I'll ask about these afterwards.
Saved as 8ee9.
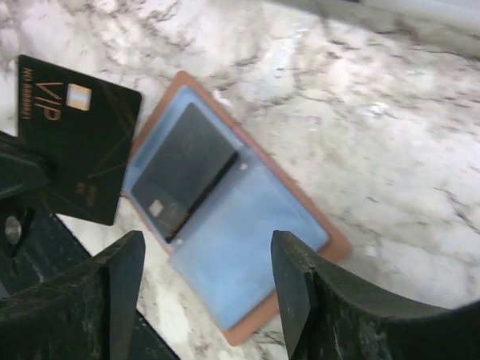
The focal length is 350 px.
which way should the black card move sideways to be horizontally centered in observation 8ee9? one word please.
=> right
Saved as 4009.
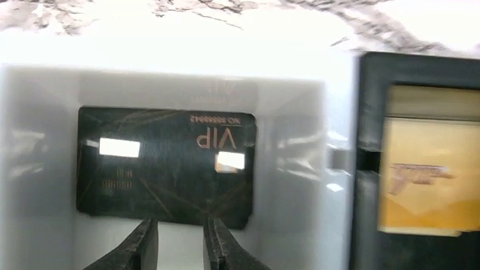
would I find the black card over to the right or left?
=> left
